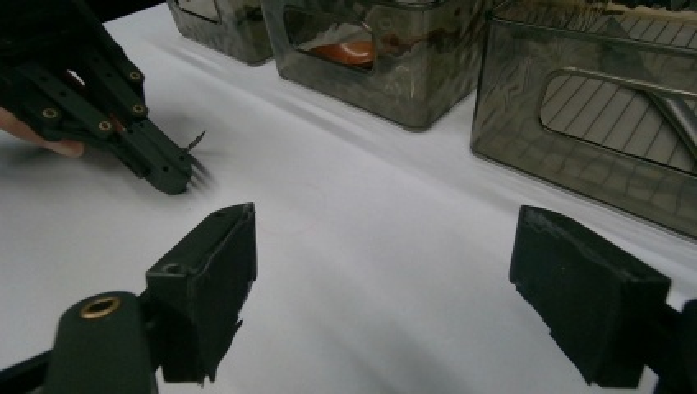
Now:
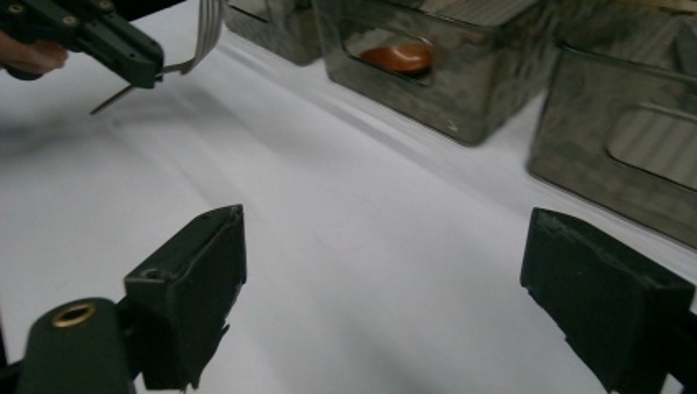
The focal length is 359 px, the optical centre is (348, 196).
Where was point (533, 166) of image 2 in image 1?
[476, 146]
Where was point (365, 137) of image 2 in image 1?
[315, 128]
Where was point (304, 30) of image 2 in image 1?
[255, 30]
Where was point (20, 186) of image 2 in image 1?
out of view
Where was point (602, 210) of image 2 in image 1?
[543, 184]
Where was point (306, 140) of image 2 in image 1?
[255, 133]
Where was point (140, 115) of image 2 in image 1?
hidden
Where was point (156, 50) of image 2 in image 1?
moved
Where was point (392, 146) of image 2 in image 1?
[340, 136]
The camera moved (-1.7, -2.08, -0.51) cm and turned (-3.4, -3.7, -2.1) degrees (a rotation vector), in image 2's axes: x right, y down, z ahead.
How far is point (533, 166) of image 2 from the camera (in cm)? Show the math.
In image 1: (476, 146)
Lens distortion: small
With the camera's turn undone = (476, 146) rotated by (3.4, 3.7, 2.1) degrees = (506, 128)
Disparity in y = 128 − 166 = -38 px
Pixels from centre = 128 − 196 = -68 px
Depth = (focal length × move down − pixels from centre × move ahead) / disparity = (359 × (-2.08) − (-68) × (-0.51)) / (-38) = (-746.72 − 34.68) / (-38) = -781.4 / (-38) = 20.6 cm
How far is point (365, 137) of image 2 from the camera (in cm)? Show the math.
In image 1: (315, 128)
Lens distortion: small
With the camera's turn undone = (315, 128) rotated by (3.4, 3.7, 2.1) degrees = (341, 105)
Disparity in y = 105 − 137 = -32 px
Pixels from centre = 105 − 196 = -91 px
Depth = (focal length × move down − pixels from centre × move ahead) / disparity = (359 × (-2.08) − (-91) × (-0.51)) / (-32) = (-746.72 − 46.41) / (-32) = -793.13 / (-32) = 24.8 cm
